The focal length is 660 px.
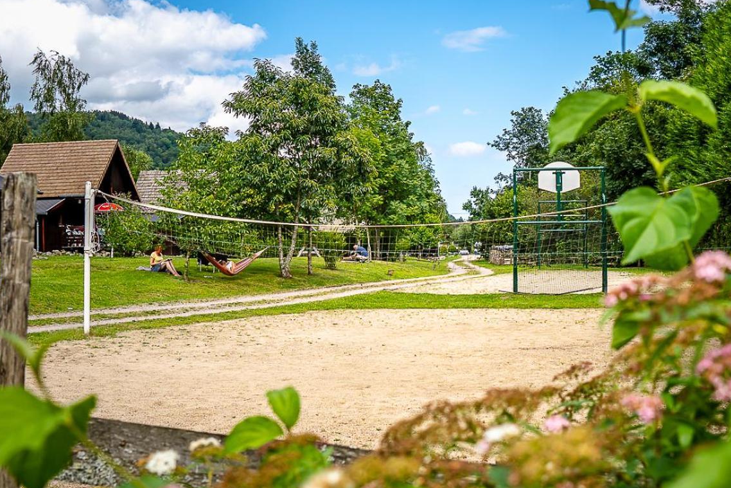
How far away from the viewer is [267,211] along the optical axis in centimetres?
2189

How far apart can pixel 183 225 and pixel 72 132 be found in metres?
25.7

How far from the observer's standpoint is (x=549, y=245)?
21.5 metres

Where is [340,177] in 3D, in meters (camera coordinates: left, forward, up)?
(0.82, 22.67, 2.27)

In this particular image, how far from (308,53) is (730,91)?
47308 millimetres

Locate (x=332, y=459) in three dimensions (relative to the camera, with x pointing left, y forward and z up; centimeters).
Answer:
(9, 184, -60)

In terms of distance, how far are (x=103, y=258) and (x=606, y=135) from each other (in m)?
22.1

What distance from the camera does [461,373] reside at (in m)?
7.00

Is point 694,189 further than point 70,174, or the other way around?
point 70,174

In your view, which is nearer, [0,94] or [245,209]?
[245,209]

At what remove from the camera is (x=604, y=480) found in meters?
0.82

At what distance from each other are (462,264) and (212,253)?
82.0ft

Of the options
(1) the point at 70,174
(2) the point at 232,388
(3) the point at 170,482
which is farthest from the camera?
(1) the point at 70,174

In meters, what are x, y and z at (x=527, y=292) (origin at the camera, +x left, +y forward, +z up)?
(-4.46, 17.88, -1.32)

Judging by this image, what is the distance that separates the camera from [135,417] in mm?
5346

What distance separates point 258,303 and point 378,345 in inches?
297

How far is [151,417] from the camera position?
5433mm

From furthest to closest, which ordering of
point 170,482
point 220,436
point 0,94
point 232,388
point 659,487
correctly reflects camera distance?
1. point 0,94
2. point 232,388
3. point 220,436
4. point 170,482
5. point 659,487

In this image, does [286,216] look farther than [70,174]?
No

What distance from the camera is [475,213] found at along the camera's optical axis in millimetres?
60297

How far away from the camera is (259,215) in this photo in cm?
2198

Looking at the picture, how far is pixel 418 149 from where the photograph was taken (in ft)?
157

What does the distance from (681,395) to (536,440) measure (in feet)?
0.92
